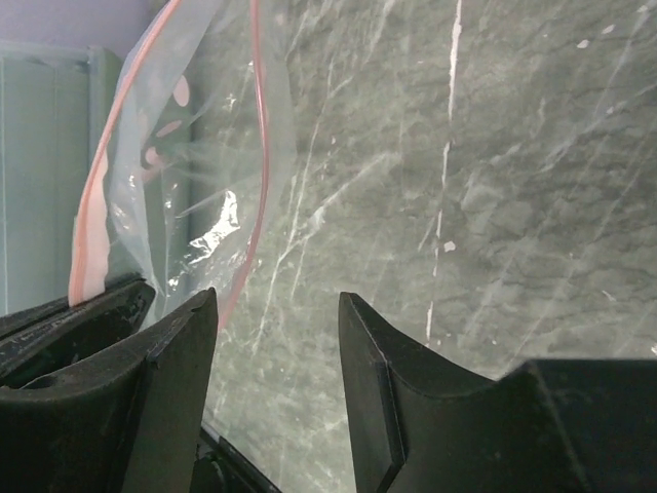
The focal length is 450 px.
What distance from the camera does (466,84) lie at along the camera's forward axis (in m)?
0.265

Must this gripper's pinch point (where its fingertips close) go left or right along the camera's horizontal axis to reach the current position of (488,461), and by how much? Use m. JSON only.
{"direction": "right", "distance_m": 0.033}

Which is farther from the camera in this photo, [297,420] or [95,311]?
[297,420]

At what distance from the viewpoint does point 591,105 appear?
219 millimetres

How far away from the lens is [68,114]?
424 mm

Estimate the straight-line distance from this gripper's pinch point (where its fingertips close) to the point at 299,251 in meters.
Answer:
0.235

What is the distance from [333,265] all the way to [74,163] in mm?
291

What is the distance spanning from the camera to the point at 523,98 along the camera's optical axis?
0.242 m

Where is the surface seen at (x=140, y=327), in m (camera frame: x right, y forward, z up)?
(-0.087, 0.198, -0.037)

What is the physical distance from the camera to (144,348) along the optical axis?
9.0 cm

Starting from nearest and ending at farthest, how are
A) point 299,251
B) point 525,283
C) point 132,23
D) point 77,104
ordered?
point 525,283 < point 299,251 < point 77,104 < point 132,23

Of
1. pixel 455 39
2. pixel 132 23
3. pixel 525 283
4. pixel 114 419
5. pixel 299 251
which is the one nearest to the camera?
pixel 114 419

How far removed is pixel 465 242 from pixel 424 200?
3.9 cm

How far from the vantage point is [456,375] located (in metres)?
0.079

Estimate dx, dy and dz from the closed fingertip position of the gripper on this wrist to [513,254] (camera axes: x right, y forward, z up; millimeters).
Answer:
(117, 100, 14)

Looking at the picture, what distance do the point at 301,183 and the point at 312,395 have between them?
181 mm

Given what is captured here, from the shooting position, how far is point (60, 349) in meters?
0.160

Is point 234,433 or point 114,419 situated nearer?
point 114,419

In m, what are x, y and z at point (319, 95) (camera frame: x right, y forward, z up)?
(-0.008, 0.356, 0.121)

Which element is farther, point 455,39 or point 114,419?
point 455,39

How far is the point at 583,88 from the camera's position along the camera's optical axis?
8.70 inches

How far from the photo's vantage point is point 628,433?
3.3cm

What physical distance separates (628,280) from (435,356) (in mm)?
166

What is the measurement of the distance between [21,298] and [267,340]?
25.4cm

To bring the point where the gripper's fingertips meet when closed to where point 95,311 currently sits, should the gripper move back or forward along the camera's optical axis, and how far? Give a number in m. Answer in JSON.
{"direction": "forward", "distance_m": 0.023}

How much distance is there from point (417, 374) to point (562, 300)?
18.3 centimetres

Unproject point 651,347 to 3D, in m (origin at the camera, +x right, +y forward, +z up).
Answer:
(0.142, 0.206, -0.045)
